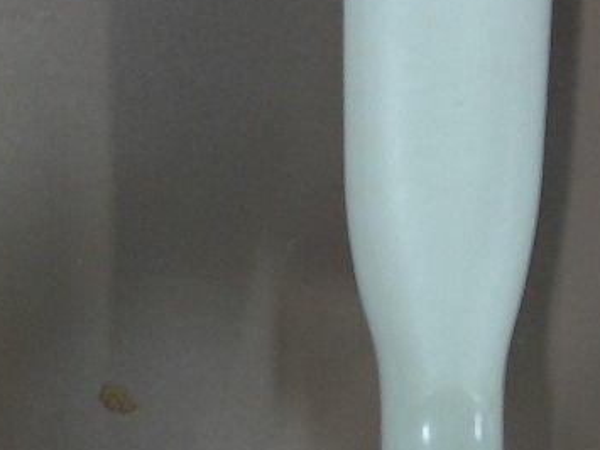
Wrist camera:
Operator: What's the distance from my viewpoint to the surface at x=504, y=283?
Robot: It's about 15.3 centimeters away.
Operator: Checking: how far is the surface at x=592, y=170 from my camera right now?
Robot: Its depth is about 19.8 centimeters.
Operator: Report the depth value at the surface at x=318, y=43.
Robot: 20.0 centimeters from the camera.
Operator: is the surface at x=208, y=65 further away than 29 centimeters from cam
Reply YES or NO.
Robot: NO
